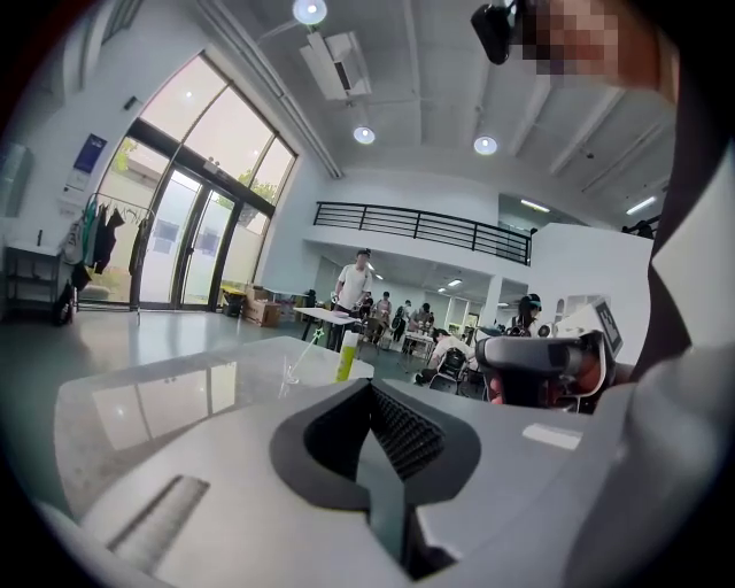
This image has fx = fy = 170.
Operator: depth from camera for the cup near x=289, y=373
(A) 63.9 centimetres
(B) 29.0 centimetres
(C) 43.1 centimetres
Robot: A
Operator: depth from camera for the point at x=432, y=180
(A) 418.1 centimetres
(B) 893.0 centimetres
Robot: A
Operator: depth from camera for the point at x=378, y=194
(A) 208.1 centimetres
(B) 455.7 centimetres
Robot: B
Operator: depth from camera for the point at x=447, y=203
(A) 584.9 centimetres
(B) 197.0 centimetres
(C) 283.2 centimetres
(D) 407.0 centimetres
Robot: D
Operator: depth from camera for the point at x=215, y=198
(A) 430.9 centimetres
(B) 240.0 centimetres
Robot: B
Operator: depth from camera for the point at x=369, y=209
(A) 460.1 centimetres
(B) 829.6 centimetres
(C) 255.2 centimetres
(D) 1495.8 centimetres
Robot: A
